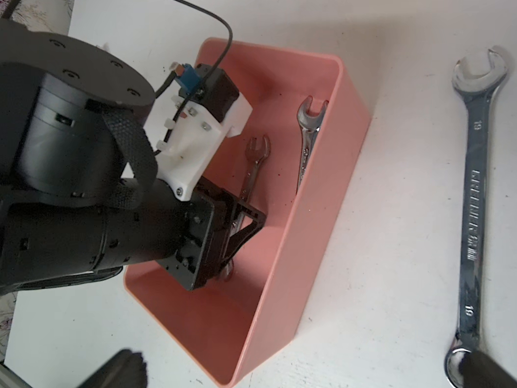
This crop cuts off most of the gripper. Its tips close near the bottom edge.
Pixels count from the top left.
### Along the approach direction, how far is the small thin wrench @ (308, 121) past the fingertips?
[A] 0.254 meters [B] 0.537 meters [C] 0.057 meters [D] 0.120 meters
[A] 0.254 meters

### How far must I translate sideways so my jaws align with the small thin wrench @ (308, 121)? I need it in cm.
Right: 1.5 centimeters

